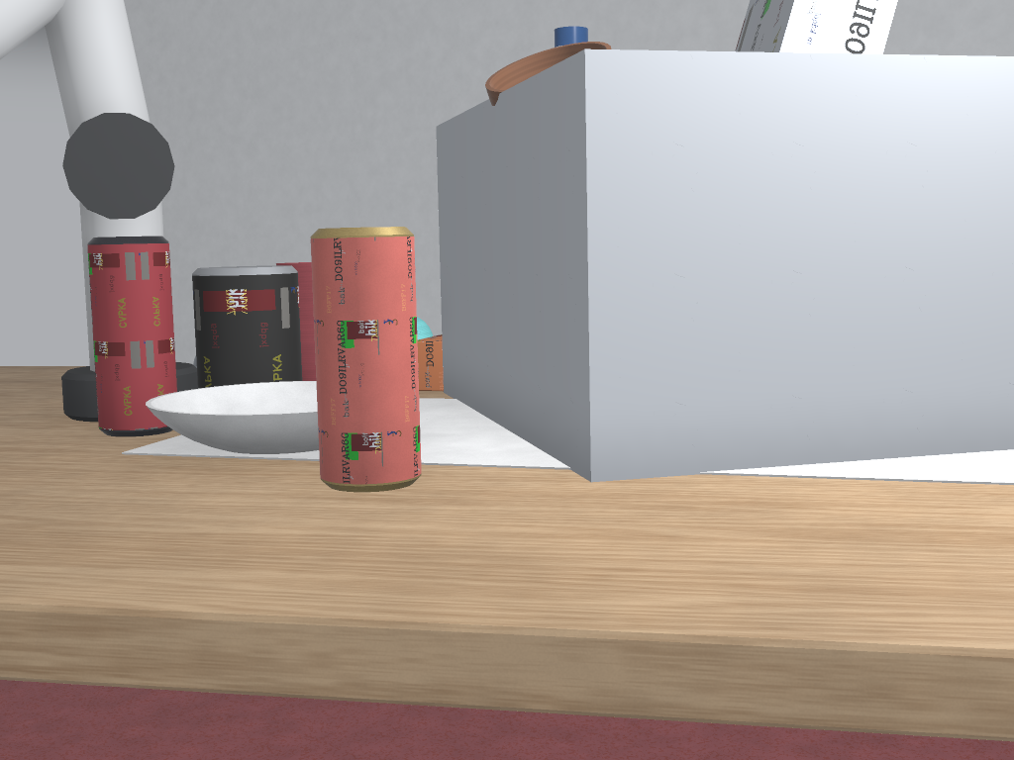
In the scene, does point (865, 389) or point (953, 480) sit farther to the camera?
point (865, 389)

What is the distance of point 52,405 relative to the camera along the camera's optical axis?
986 millimetres

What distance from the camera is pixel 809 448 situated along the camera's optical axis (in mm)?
655

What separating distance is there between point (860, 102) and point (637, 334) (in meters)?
0.174

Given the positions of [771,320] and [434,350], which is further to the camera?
[434,350]

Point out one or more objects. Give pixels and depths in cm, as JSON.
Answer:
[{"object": "bowl", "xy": [245, 427], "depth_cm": 68.6}]

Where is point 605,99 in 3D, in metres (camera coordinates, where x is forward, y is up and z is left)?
(0.606, 0.141, -0.050)

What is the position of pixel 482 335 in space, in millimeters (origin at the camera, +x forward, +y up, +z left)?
(857, 31, 17)

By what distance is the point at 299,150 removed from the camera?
555.9cm

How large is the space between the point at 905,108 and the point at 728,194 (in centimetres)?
11.2

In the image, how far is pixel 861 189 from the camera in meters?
0.646

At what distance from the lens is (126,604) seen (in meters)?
0.430

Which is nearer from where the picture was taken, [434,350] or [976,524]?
[976,524]

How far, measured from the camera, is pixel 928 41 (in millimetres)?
4139

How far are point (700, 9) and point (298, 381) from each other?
404.2 centimetres

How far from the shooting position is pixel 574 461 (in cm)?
65.3

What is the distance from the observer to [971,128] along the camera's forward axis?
0.658 metres

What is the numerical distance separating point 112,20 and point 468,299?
0.328 metres
